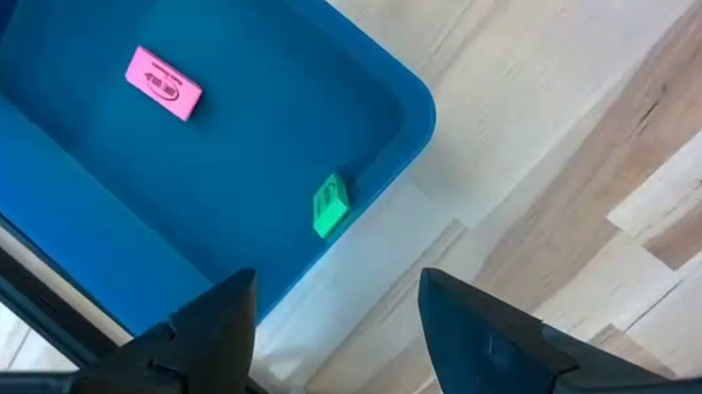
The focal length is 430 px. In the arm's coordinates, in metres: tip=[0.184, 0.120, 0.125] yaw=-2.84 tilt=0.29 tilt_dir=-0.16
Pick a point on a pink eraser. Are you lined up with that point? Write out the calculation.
Pink eraser: pixel (163, 82)
Going straight down, the gripper lands at: (389, 196)
Offset right in the picture ≈ -0.131 m
Offset up in the picture ≈ 0.064 m
Picture right, in the arm's axes = (cos(yaw), sin(yaw)) = (cos(-2.84), sin(-2.84)) = (-0.955, -0.297)
Picture up, in the arm's axes = (-sin(yaw), cos(yaw)) = (0.297, -0.955)
Move = offset right · picture right + offset up · picture up = -0.131 · (-0.955, -0.297) + 0.064 · (0.297, -0.955) = (0.144, -0.022) m
Target = tip + move = (0.184, 0.120) + (0.144, -0.022) = (0.328, 0.098) m
Length of the move = √(0.144² + (-0.022)²) = 0.146 m
Lined up (within 0.02 m)? 0.146 ≥ 0.02, so no
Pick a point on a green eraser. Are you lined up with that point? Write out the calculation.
Green eraser: pixel (331, 205)
Going straight down, the gripper lands at: (389, 196)
Offset right in the picture ≈ -0.025 m
Offset up in the picture ≈ 0.001 m
Picture right, in the arm's axes = (cos(yaw), sin(yaw)) = (cos(-2.84), sin(-2.84)) = (-0.955, -0.297)
Picture up, in the arm's axes = (-sin(yaw), cos(yaw)) = (0.297, -0.955)
Move = offset right · picture right + offset up · picture up = -0.025 · (-0.955, -0.297) + 0.001 · (0.297, -0.955) = (0.024, 0.006) m
Target = tip + move = (0.184, 0.120) + (0.024, 0.006) = (0.208, 0.126) m
Length of the move = √(0.024² + 0.006²) = 0.025 m
Lined up (within 0.02 m)? 0.025 ≥ 0.02, so no
